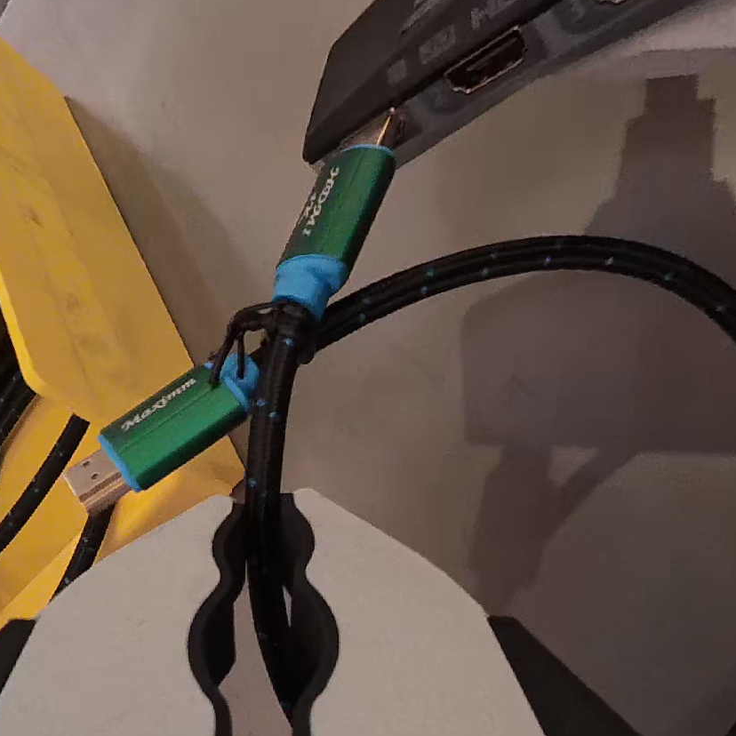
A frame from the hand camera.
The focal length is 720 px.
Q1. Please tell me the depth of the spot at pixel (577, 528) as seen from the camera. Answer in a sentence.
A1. Seen from the camera, the spot at pixel (577, 528) lies at a depth of 20.0 centimeters.

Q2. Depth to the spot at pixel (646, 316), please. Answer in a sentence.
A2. The distance between the lens and the spot at pixel (646, 316) is 21.3 centimeters.

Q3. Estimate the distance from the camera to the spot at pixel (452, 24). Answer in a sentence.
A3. In this image, the depth of the spot at pixel (452, 24) is roughly 14.3 centimeters.

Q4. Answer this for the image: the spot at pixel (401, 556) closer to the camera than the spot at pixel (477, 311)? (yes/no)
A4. yes

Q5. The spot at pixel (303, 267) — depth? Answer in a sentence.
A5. The distance between the camera and the spot at pixel (303, 267) comes out to 14.3 centimeters.

